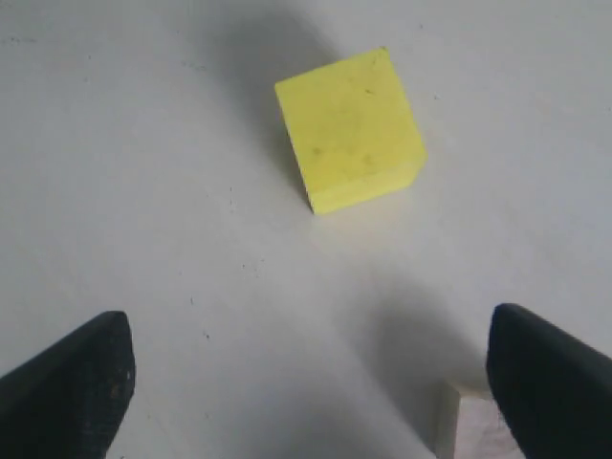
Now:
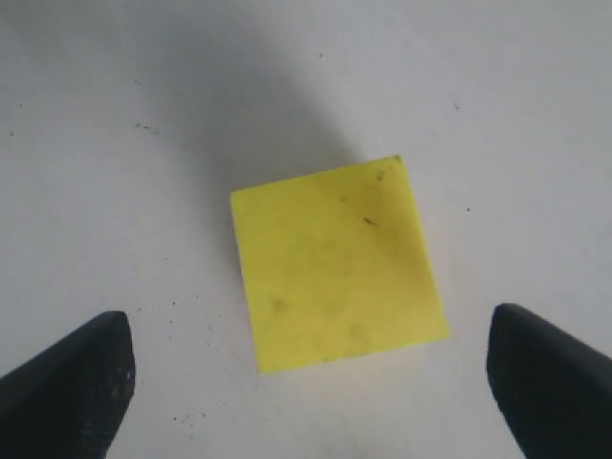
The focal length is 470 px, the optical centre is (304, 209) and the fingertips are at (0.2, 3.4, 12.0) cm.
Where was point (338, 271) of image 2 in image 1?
[352, 125]
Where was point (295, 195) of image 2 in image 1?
[318, 80]
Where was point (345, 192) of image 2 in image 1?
[351, 75]
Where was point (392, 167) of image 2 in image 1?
[381, 54]
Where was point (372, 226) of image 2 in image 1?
[371, 94]
